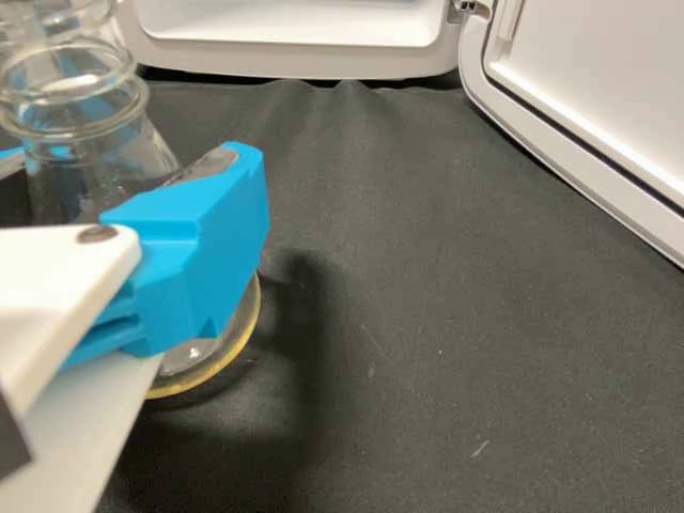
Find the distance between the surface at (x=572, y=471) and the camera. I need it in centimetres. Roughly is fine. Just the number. 17
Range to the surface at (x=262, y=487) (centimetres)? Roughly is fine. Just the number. 16
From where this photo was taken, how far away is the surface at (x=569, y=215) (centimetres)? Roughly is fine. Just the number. 26
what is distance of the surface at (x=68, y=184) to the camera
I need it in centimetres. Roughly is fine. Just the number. 12
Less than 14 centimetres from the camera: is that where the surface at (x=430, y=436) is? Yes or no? no
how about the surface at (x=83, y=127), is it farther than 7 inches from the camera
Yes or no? no
